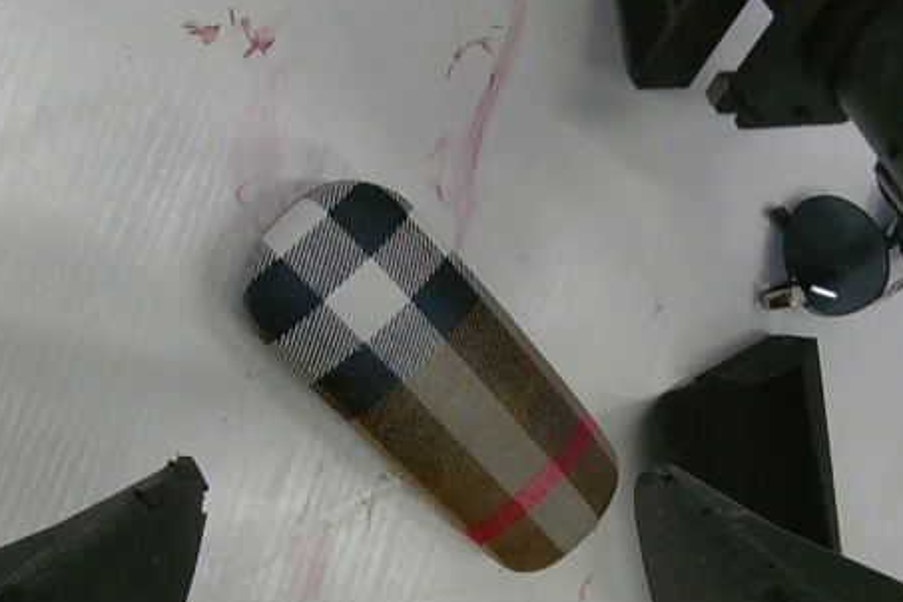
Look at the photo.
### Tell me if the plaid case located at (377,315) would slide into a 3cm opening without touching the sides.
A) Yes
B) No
B) No

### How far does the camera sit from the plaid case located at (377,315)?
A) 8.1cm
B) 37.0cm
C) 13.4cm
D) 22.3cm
D) 22.3cm

